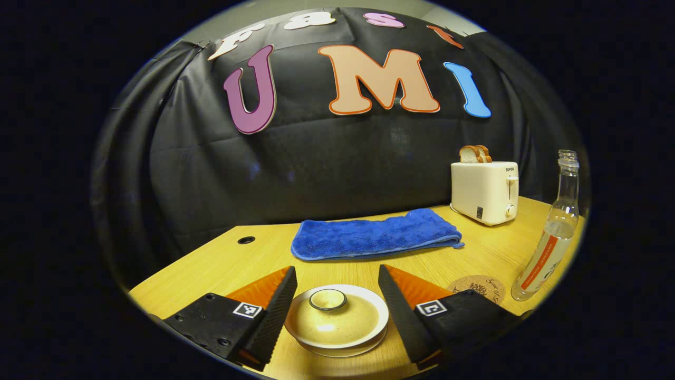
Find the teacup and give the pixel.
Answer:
(337, 320)

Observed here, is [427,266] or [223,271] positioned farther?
[223,271]

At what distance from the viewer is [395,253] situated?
260 mm

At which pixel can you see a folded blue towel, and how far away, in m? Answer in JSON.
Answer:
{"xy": [372, 239], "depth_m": 0.275}

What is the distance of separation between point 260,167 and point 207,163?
0.750 feet

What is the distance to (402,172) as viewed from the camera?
452 mm

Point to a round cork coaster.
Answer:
(476,287)

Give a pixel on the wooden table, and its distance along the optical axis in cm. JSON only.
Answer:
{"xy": [221, 264], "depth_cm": 27.0}

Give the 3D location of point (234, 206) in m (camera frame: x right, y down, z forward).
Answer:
(-0.356, 0.048, 0.513)

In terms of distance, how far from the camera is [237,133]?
1.468 ft

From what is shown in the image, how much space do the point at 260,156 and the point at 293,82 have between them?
0.274m

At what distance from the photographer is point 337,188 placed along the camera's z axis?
1.583 ft

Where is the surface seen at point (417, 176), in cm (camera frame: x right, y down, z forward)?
(24.0, -6.0, 45.2)

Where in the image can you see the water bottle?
(550, 238)

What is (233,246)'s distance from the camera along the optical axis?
0.367m

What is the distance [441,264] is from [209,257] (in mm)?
480

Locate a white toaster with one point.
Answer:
[485, 191]

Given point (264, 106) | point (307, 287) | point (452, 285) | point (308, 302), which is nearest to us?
point (308, 302)

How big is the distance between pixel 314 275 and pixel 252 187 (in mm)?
388

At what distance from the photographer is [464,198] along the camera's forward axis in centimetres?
35.5

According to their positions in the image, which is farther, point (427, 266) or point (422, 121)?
point (422, 121)

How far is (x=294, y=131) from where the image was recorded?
0.429m

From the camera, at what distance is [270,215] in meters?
0.525
